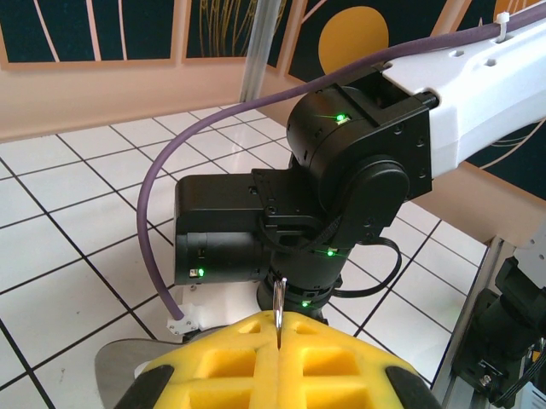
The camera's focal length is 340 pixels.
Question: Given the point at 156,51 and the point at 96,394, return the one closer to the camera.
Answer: the point at 96,394

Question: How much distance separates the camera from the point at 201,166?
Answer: around 25.3 inches

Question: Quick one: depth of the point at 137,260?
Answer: around 17.0 inches

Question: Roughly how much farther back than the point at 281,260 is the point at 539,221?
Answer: around 17.0 inches

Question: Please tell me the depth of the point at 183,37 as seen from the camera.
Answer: around 29.5 inches

